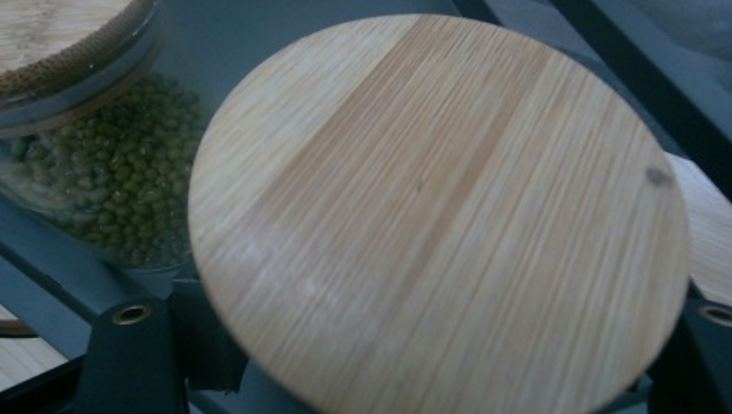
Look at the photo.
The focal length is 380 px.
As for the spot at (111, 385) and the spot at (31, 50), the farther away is the spot at (31, 50).
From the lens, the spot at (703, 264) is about 9.9 inches away.
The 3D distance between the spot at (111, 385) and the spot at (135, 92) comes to 3.0 inches.
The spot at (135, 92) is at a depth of 3.9 inches.
